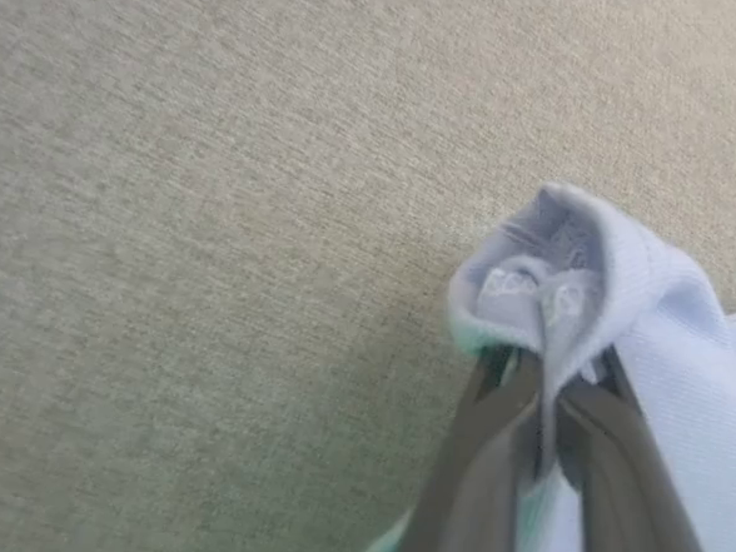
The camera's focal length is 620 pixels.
Distance of the point at (x=525, y=53) from the lens?
a) 211 millimetres b) 100 millimetres
Answer: a
Estimate depth: the point at (x=268, y=244).
a) 162 millimetres b) 85 millimetres c) 310 millimetres d) 591 millimetres
Answer: a
I'd like the distance from the camera to the point at (x=93, y=243).
a) 151 millimetres b) 82 millimetres
Answer: a
What depth would a depth sensor at the camera report for the point at (x=406, y=347)?
a) 166 millimetres b) 313 millimetres c) 589 millimetres
Answer: a
The point at (x=331, y=546) is how far from the camera?
a) 151 millimetres b) 88 millimetres
Answer: a
